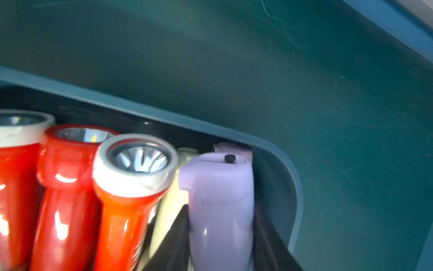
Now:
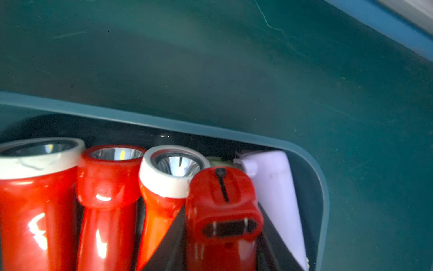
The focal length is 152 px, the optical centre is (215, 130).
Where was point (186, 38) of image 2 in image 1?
[176, 17]
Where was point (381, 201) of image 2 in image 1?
[369, 207]
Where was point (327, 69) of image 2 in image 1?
[326, 65]
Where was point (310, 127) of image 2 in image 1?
[302, 125]
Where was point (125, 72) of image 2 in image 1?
[107, 48]
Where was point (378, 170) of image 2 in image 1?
[369, 175]
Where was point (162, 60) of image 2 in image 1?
[148, 39]
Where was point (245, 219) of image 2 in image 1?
moved
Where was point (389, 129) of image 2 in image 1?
[385, 135]
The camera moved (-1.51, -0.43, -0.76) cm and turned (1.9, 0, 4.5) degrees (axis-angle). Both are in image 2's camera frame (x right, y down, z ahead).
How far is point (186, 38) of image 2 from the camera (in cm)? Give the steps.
Match in image 1: (176, 17)
Lens distortion: small, but non-square pixels can throw off triangulation
Depth: about 15.3 cm
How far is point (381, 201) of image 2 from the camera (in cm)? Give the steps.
Match in image 1: (369, 207)
Lens distortion: small, but non-square pixels can throw off triangulation
Depth: about 22.5 cm
